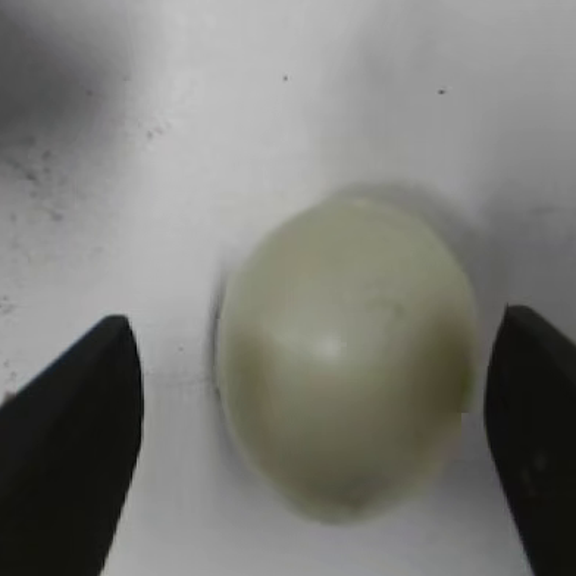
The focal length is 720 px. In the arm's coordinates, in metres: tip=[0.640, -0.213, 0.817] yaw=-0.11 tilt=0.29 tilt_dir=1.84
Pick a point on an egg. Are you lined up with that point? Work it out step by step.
Egg: at (346, 351)
Spot straight below the gripper: (316, 373)
Error right in the picture ≈ 0.006 m
Error up in the picture ≈ 0.005 m
Picture right, in the arm's axes = (cos(yaw), sin(yaw)) = (cos(-0.11), sin(-0.11)) = (0.994, -0.110)
Picture up, in the arm's axes = (-sin(yaw), cos(yaw)) = (0.110, 0.994)
Move = error right × picture right + error up × picture up = 0.006 × (0.994, -0.110) + 0.005 × (0.110, 0.994) = (0.007, 0.004) m
New position = tip + move = (0.640, -0.213) + (0.007, 0.004) = (0.647, -0.209) m
Distance to move = √(0.007² + 0.004²) = 0.008 m
Lined up (within 0.02 m)? 0.008 < 0.02, so yes
